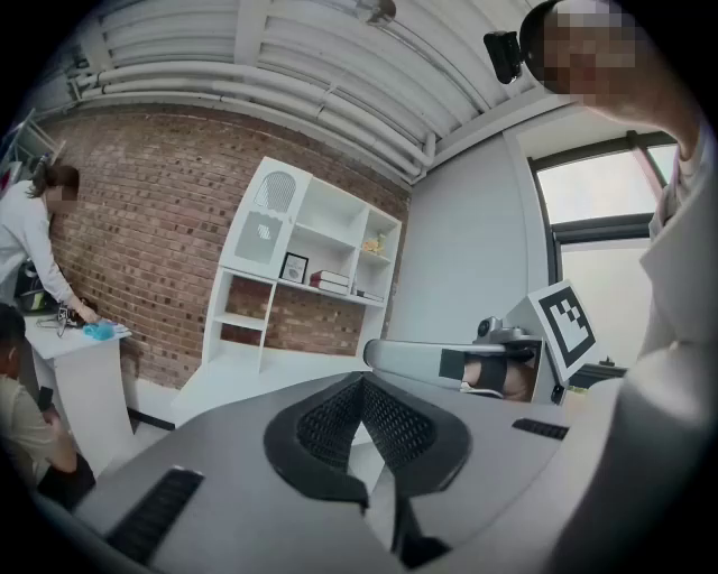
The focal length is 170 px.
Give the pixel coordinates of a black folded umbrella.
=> Black folded umbrella not found
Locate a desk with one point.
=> (247, 381)
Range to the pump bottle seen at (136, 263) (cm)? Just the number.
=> No pump bottle in view
